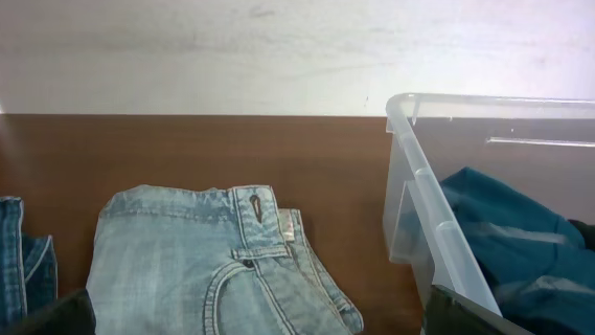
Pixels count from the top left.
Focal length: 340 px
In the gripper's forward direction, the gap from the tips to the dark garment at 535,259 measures 114 mm.
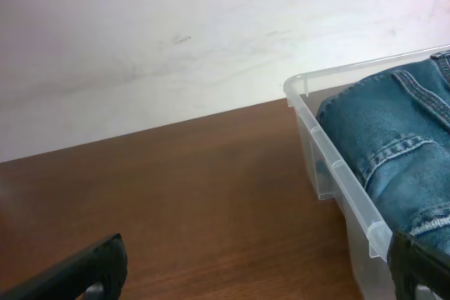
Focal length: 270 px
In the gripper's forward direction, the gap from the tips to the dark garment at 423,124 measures 138 mm.
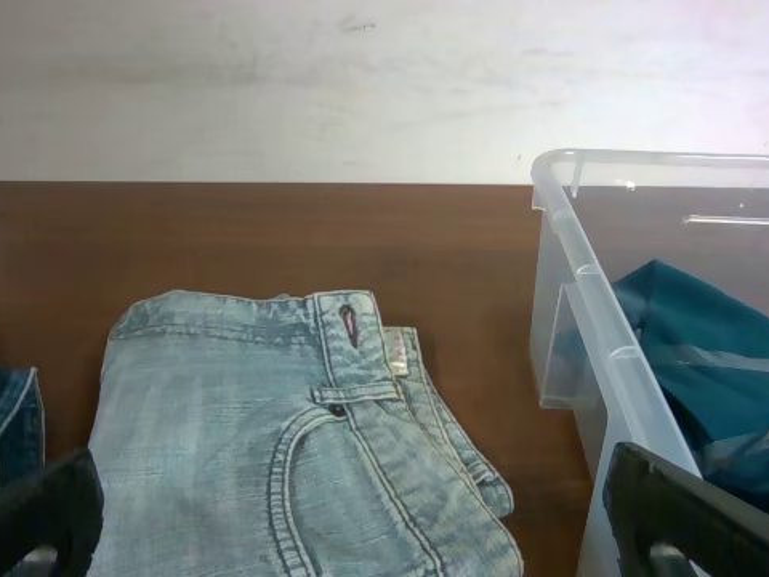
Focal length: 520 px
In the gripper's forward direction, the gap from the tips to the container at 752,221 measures 235 mm.
